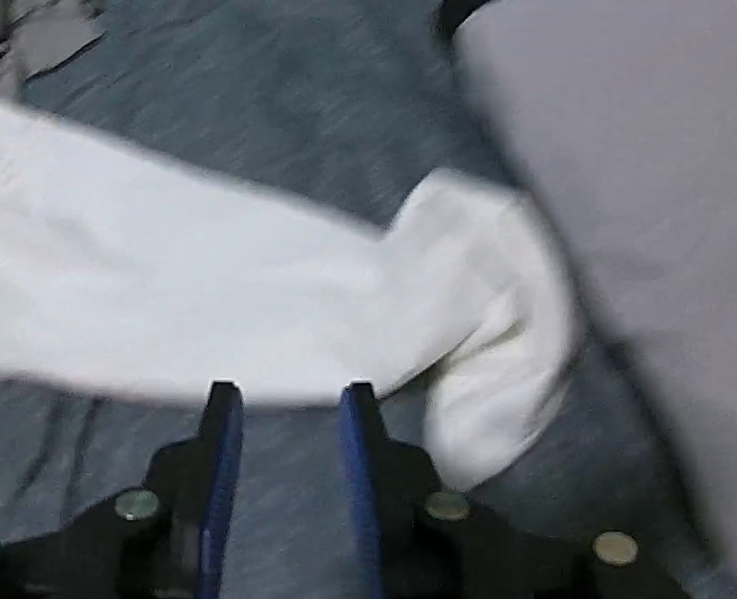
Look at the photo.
> What's the distance between the point at column 258, row 580 and the point at column 269, row 259? (in cm) Just the number.
16.0
> What's the distance between the point at column 344, row 133 and the point at column 219, row 255? (in cm) Just the number.
12.2
> What's the distance between the point at column 47, row 53 and the point at column 276, row 94? (in cm) Just the number.
23.5
> Estimate depth: the point at column 219, row 255. (in cm) Just the number.
29.1
> Which one is more in the foreground, the point at column 258, row 580 or the point at column 276, row 94?
point at column 258, row 580
> Estimate how far from the lens the point at column 269, row 259 is. (in cm) Just the number.
28.8
> Estimate depth: the point at column 433, row 275. (in cm) Just the number.
24.3
